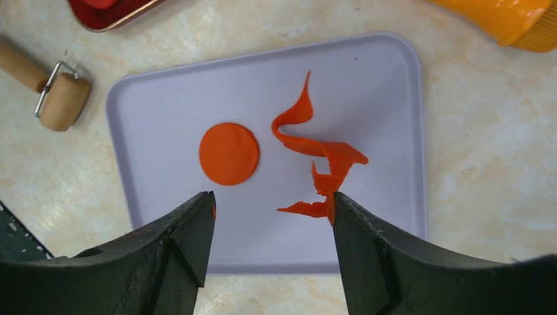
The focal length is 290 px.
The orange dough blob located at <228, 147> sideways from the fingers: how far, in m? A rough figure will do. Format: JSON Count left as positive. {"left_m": 0.05}
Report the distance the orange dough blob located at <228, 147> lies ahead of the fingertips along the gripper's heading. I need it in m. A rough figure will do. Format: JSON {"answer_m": 0.11}
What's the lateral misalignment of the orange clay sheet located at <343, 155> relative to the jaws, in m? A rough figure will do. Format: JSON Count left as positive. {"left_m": -0.06}
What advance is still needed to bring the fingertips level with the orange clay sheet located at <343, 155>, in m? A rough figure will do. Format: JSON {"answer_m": 0.09}
